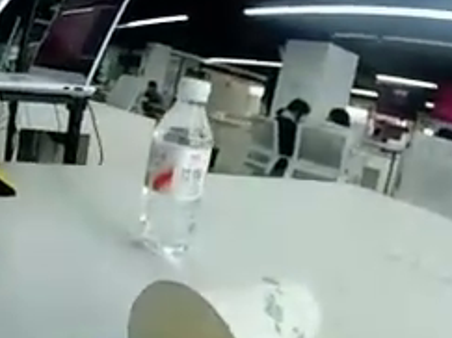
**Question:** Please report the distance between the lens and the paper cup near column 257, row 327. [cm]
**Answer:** 16.0 cm

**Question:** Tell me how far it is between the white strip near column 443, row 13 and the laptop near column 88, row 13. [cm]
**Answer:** 417.6 cm

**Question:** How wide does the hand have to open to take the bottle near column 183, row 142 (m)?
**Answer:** 0.055 m

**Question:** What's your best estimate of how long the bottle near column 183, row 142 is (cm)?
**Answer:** 17.7 cm

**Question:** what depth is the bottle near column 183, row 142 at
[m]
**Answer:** 0.368 m

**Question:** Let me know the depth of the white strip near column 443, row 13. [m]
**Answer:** 3.810 m

